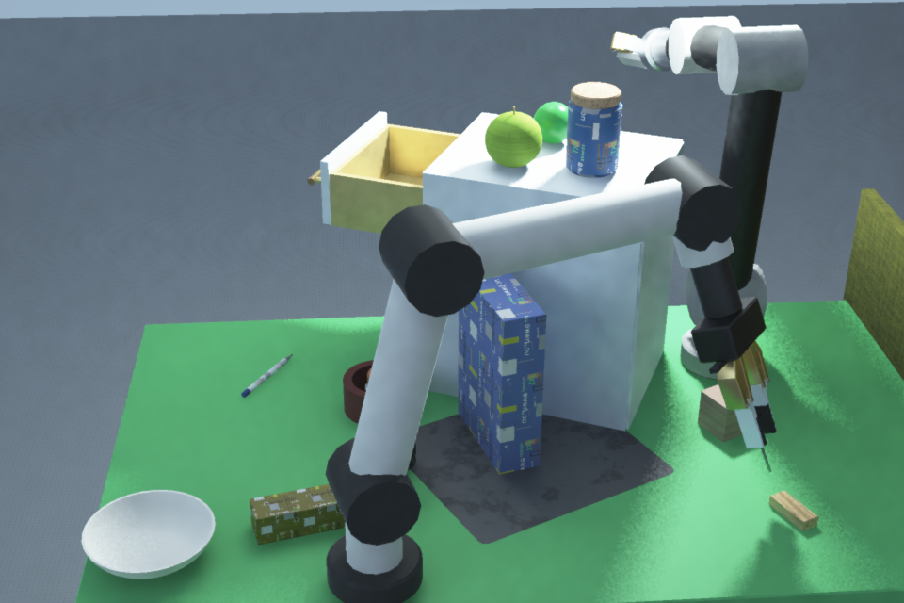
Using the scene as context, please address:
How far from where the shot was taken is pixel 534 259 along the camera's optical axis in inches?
54.95

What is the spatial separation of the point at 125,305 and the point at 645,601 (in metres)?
2.309

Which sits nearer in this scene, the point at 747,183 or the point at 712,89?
the point at 747,183

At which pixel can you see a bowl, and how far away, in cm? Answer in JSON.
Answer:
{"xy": [148, 533], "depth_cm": 158.9}

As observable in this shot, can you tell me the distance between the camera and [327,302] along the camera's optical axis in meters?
3.521

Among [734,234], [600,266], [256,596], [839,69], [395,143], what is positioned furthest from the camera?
[839,69]

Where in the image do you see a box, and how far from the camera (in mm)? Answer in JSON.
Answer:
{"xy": [503, 372], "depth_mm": 1629}

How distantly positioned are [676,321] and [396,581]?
2.542ft

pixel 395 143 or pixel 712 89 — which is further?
pixel 712 89

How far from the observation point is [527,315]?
1608mm

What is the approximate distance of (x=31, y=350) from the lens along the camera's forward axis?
3.298 metres

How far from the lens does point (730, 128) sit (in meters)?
1.745

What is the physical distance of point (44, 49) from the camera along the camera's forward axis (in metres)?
5.412

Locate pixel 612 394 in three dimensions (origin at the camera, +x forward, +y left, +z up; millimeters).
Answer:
(1774, -217, -125)

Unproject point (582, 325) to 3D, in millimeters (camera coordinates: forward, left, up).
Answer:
(1741, -173, -32)

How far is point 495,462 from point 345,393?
9.51 inches

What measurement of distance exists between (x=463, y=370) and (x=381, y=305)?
5.728ft

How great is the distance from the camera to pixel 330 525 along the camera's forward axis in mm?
1598

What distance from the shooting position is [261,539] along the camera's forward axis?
1574 mm
